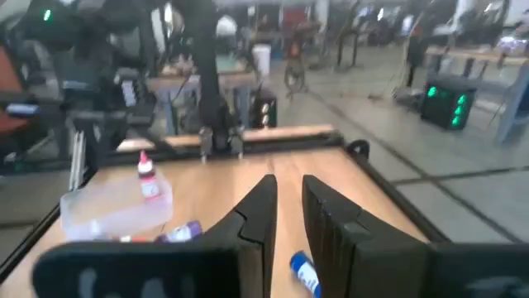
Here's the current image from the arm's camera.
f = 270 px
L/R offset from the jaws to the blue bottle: 5 cm right.
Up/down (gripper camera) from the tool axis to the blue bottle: Down.
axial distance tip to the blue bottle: 21 cm.
